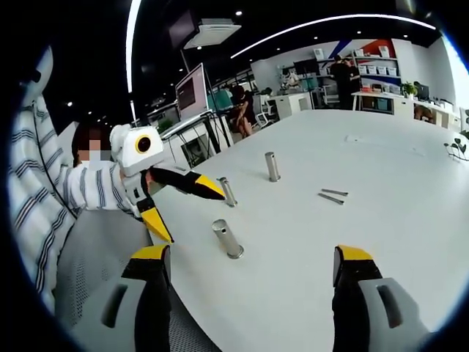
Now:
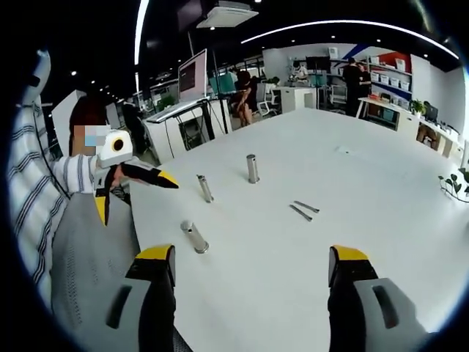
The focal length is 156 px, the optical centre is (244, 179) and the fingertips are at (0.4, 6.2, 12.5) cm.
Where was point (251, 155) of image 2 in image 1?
[270, 153]
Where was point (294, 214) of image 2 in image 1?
[324, 201]
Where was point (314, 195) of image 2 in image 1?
[338, 181]
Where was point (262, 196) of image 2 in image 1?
[287, 192]
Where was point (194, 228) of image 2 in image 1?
[227, 228]
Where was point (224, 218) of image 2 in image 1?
[253, 218]
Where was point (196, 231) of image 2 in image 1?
[229, 232]
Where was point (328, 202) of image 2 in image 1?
[353, 185]
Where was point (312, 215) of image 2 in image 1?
[343, 199]
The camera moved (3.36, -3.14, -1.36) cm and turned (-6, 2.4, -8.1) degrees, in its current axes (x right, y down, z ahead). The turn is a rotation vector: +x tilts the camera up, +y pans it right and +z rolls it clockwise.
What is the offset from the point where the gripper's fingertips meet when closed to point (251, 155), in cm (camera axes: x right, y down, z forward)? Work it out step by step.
Match in image 1: (270, 153)
Lens distortion: small
Without the rotation = (270, 153) rotated by (6, -2.4, 8.1) degrees = (268, 140)
Shift in x = 268 − 251 = 17 px
Pixels from centre = 268 − 244 = 24 px
Depth = (focal length × move right − pixels from centre × move ahead) ÷ shift = (156 × 3.36 − 24 × (-1.36)) ÷ 17 = (524.16 − (-32.64)) ÷ 17 = 556.8 ÷ 17 = 32.8 cm
Right of the camera = (x − centre x) × depth ÷ focal length = (251 − 244) × 32.8 ÷ 156 = 1.5 cm
Down from the camera = (y − centre y) × depth ÷ focal length = (155 − 179) × 32.8 ÷ 156 = -5.0 cm
Offset = (right, down, depth) − fingertips = (1.5, -5.0, 32.8) − (0.4, 6.2, 12.5) = (1.1, -11.2, 20.3) cm
Would the fingertips close on that exact spot? no
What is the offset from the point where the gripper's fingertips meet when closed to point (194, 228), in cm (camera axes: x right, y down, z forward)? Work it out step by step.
Match in image 1: (227, 228)
Lens distortion: too large to triangulate
Depth by eye ≈ 19.9 cm
Right of the camera ≈ -6.8 cm
Down from the camera ≈ 6.7 cm
Offset = (right, down, depth) − fingertips = (-6.8, 6.7, 19.9) − (0.4, 6.2, 12.5) = (-7.2, 0.5, 7.4) cm
Would the fingertips close on that exact spot? no
